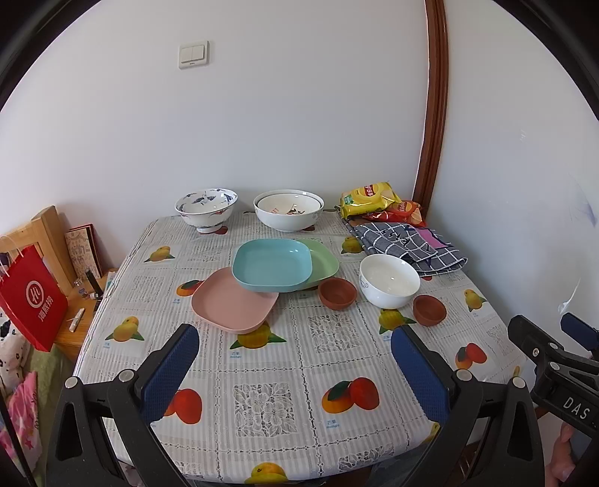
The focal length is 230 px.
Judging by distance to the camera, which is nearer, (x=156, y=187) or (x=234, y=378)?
(x=234, y=378)

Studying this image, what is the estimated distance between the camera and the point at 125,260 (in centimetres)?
48.8

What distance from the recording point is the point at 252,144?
0.624 meters

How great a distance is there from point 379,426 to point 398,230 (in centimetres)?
47.8

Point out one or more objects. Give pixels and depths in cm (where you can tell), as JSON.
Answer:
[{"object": "blue-patterned bowl", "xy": [206, 208]}, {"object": "desk", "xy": [270, 378], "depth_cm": 29.3}, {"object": "checked cloth", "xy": [406, 244]}, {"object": "blue plate", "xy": [271, 265], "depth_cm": 44.1}, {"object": "pink plate", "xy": [232, 302], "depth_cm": 40.1}, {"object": "big white bowl", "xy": [288, 210]}]

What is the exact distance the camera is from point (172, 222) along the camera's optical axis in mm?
645

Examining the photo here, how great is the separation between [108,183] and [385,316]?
909 millimetres

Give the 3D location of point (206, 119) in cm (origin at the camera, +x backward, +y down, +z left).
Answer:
(-55.1, -41.8, 26.4)

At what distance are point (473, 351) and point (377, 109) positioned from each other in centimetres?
73.4

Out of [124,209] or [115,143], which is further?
[124,209]

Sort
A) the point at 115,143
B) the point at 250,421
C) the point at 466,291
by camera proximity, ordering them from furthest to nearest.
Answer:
the point at 115,143
the point at 466,291
the point at 250,421

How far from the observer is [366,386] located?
0.938ft

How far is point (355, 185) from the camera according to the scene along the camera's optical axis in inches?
29.74

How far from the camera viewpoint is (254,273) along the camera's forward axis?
424 millimetres

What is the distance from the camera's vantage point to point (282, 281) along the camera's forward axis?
1.336 feet

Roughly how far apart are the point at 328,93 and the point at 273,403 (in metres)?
0.773

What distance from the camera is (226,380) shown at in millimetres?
285

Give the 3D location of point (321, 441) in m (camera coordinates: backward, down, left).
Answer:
(-0.221, 0.224, -0.032)
